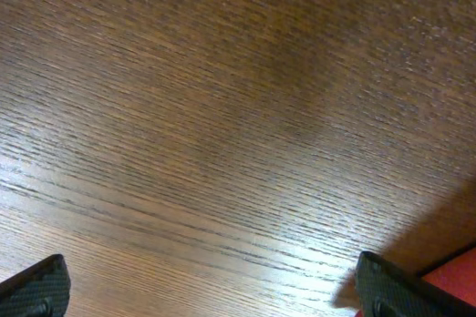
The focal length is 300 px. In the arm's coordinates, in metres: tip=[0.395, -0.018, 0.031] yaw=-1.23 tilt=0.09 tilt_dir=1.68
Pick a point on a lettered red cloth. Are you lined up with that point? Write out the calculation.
Lettered red cloth: pixel (470, 277)
Spot straight below the gripper: (220, 202)
Error right in the picture ≈ 0.104 m
Error up in the picture ≈ -0.021 m
Picture right, in the arm's axes = (cos(yaw), sin(yaw)) = (cos(-1.23), sin(-1.23)) = (0.334, -0.942)
Picture up, in the arm's axes = (-sin(yaw), cos(yaw)) = (0.942, 0.334)
Move = error right × picture right + error up × picture up = 0.104 × (0.334, -0.942) + (-0.021) × (0.942, 0.334) = (0.015, -0.105) m
Target = tip + move = (0.395, -0.018) + (0.015, -0.105) = (0.410, -0.123) m
Distance to move = √(0.015² + (-0.105)²) = 0.106 m
Lined up (within 0.02 m)? 0.106 ≥ 0.02, so no
